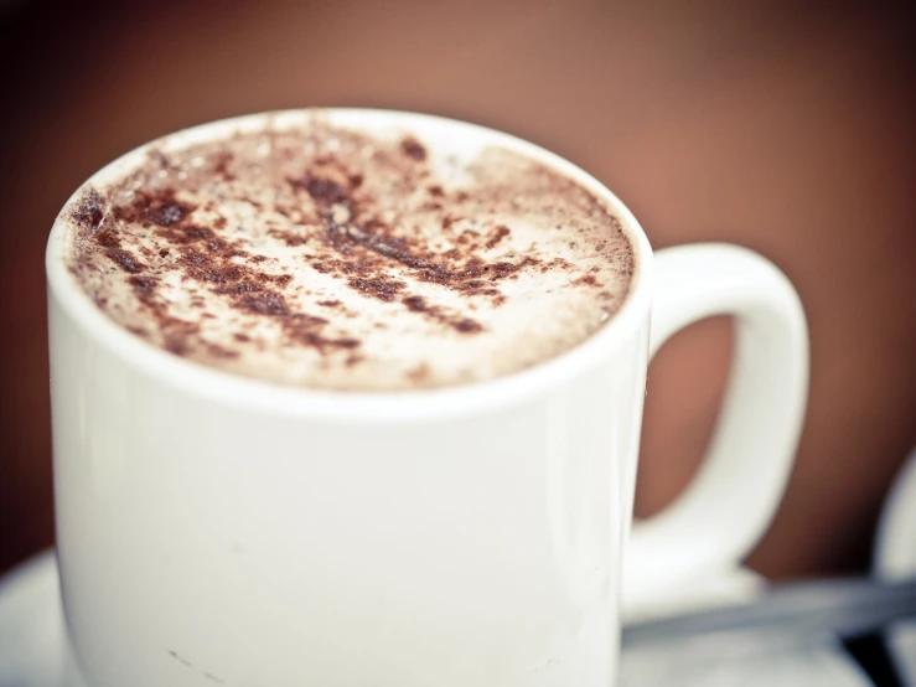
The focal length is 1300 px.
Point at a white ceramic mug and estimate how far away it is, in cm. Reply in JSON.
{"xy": [400, 489], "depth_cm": 15.9}
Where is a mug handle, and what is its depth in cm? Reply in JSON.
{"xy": [741, 422], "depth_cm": 22.6}
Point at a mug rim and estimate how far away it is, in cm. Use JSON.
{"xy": [352, 401], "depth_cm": 15.6}
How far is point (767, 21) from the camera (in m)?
0.298
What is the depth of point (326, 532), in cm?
16.0
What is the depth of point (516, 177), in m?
0.212
